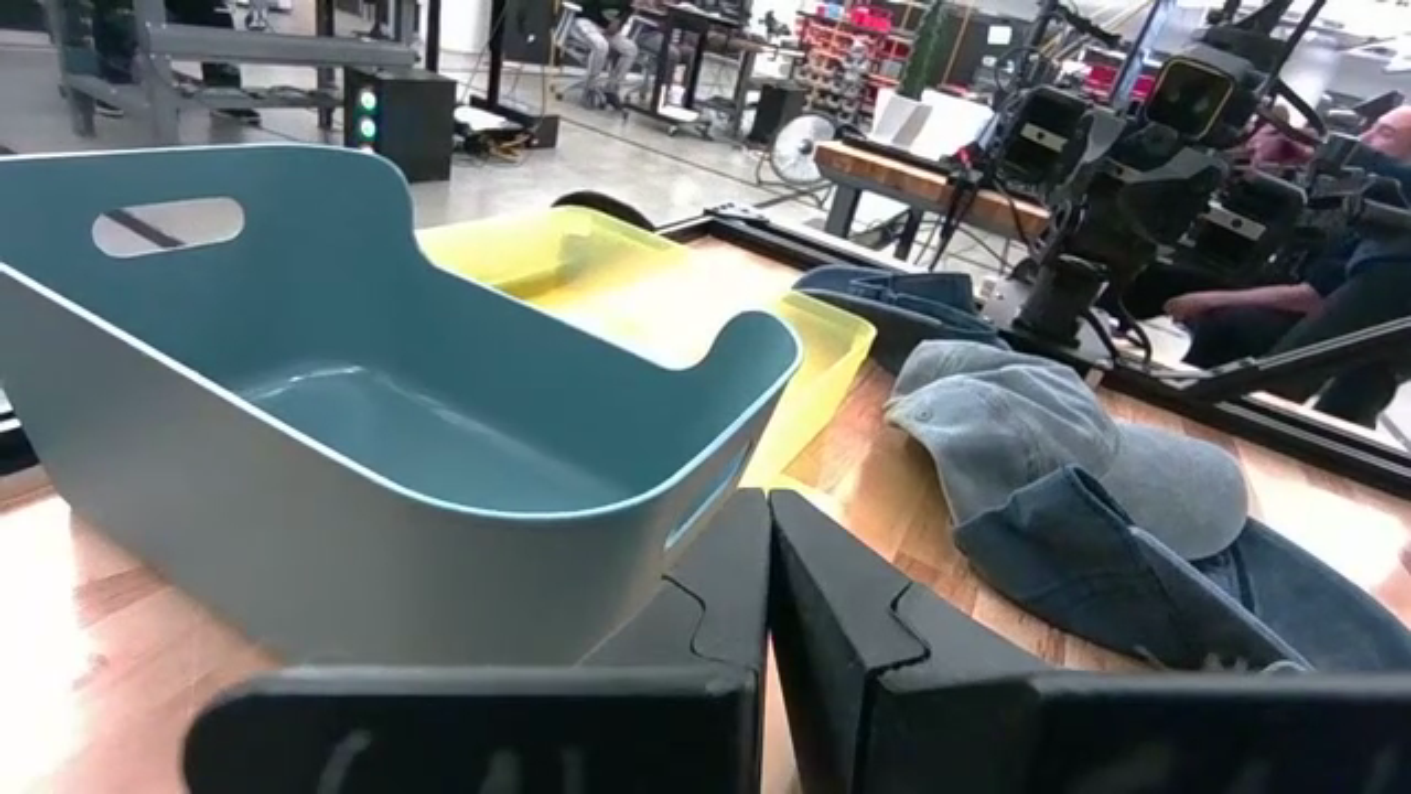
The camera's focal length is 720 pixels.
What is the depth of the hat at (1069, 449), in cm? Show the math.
True size ≈ 21.6 cm
Edges: (892, 422), (1243, 476)
Size in pixels = √((1243 - 892)² + (476 - 422)²) = 355 px
Distance from the camera = focal length × true size / size in pixels = 720 × 21.6 / 355 = 43.8 cm
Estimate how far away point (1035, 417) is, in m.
0.407
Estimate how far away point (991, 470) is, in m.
0.385
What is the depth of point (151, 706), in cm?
22.0
